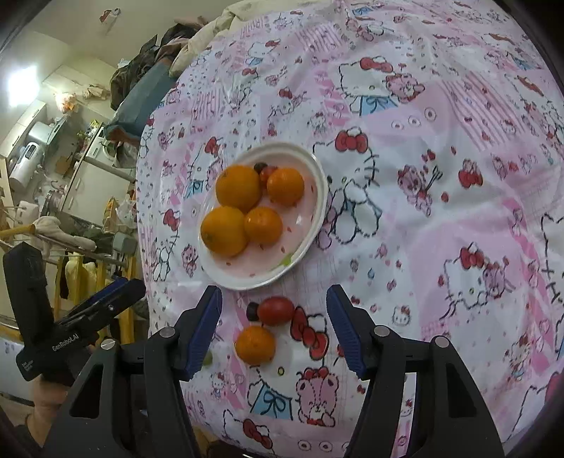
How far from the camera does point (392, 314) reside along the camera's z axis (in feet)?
0.492

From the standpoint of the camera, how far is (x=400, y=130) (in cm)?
18.5

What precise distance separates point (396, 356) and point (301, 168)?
229 millimetres

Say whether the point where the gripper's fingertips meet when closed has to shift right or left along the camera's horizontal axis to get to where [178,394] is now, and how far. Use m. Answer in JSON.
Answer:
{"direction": "left", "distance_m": 0.030}

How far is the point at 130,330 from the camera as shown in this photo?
1.136 meters

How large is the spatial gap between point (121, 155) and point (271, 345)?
0.917 meters

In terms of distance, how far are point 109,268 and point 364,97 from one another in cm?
247.4

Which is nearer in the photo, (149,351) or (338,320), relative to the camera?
(149,351)

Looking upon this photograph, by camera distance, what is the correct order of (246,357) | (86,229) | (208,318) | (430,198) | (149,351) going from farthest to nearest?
(86,229) > (246,357) > (430,198) > (208,318) > (149,351)

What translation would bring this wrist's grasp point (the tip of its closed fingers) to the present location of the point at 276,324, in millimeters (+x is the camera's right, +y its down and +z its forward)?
(2, 54, 78)

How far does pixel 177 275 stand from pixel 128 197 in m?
1.957

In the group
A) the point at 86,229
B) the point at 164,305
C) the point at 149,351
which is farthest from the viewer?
the point at 86,229

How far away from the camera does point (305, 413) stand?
154 millimetres

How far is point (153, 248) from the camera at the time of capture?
37.8cm

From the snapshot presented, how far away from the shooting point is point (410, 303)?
0.144 m

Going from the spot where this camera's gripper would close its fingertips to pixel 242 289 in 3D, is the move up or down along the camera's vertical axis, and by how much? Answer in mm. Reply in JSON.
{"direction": "down", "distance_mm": 22}

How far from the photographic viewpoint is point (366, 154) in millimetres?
203

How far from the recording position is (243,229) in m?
0.254

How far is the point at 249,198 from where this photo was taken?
270 millimetres

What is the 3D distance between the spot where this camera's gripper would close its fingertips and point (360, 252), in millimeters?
97

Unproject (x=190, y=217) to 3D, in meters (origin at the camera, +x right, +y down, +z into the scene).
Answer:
(-0.140, -0.030, 0.349)

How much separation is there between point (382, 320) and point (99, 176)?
9.355 ft

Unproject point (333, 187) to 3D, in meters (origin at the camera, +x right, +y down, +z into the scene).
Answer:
(0.065, -0.051, 0.225)

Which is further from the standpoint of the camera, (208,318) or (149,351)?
(208,318)

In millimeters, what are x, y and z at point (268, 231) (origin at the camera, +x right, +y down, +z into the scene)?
(-6, -4, 237)

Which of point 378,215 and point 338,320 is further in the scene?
point 378,215

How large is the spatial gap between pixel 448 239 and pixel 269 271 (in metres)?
0.184
